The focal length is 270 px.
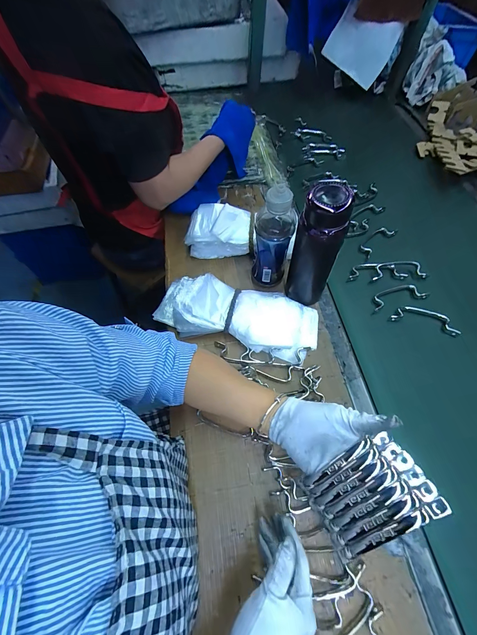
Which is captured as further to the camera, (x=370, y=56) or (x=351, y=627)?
(x=370, y=56)

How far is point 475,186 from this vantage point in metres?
0.770

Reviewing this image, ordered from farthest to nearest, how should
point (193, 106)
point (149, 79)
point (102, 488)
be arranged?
1. point (193, 106)
2. point (149, 79)
3. point (102, 488)

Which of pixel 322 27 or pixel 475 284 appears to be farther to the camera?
pixel 322 27

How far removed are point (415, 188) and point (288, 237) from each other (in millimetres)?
550

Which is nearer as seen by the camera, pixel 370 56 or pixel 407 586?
pixel 407 586

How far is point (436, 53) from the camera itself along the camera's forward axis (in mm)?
923

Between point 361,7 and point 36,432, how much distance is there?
4.553 feet

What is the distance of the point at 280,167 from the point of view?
808mm

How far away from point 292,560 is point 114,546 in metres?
0.195

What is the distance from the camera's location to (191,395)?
1.295 feet

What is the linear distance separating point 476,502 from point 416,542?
25.15 inches

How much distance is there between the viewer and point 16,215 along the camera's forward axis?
1.119 m

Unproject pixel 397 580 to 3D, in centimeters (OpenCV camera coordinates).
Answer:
(21.1, 35.0, 36.0)

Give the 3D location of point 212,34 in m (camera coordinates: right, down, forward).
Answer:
(-0.090, -0.970, 0.933)

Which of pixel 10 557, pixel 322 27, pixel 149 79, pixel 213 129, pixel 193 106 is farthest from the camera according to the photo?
pixel 193 106

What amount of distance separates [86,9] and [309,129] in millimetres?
692

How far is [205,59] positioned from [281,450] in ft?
4.237

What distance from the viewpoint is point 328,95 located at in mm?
1104

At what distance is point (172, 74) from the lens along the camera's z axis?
1017 mm

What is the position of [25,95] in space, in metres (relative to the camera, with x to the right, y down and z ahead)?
(-0.361, -0.378, 0.461)

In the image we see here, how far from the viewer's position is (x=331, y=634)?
0.332 meters

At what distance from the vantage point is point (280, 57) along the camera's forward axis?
1.008m
